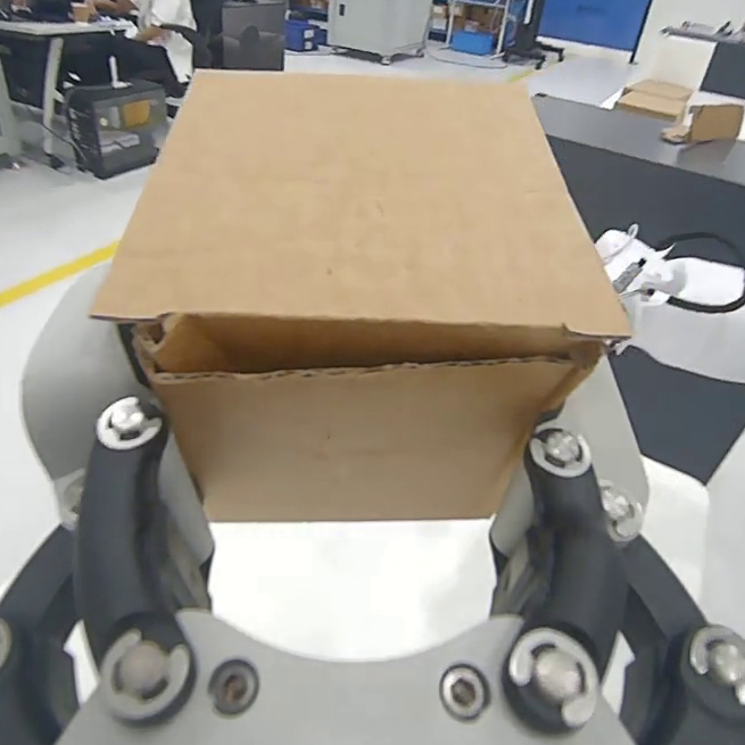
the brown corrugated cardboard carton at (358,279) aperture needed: 0.08 m
